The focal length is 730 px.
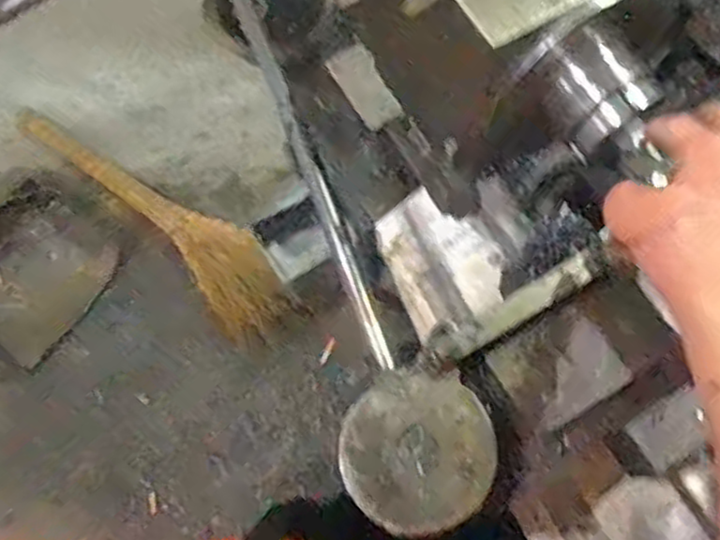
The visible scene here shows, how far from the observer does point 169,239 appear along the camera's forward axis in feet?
5.032

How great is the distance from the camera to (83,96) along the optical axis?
1554mm

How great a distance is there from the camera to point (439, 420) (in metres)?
0.484

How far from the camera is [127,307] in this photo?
148.9 cm

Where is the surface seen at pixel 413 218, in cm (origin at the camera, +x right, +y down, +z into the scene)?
(5.2, -4.9, 70.7)

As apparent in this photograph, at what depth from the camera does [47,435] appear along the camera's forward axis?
4.597 feet

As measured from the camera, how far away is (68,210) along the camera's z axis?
1.556 meters

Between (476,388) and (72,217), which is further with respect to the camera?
(72,217)

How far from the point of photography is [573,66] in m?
0.471

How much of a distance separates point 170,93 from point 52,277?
0.455 metres

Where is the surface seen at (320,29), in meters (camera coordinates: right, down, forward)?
(-0.042, -0.255, 0.778)

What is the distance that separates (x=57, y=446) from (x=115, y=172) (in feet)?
1.867

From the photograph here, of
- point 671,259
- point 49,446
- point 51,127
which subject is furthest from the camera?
point 51,127

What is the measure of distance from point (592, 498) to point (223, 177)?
1.183 meters

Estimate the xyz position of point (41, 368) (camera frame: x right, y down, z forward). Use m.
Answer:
(-0.617, 0.192, 1.460)

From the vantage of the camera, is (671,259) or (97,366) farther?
(97,366)

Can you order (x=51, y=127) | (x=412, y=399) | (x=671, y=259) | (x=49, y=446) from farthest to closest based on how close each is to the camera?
(x=51, y=127) → (x=49, y=446) → (x=412, y=399) → (x=671, y=259)

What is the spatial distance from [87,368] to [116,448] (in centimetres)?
16.7

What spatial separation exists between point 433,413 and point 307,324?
966mm

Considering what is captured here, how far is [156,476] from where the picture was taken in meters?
1.384

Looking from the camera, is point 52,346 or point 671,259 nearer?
point 671,259

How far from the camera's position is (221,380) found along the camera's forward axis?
4.703 ft

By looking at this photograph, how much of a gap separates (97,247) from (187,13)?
52.0 cm
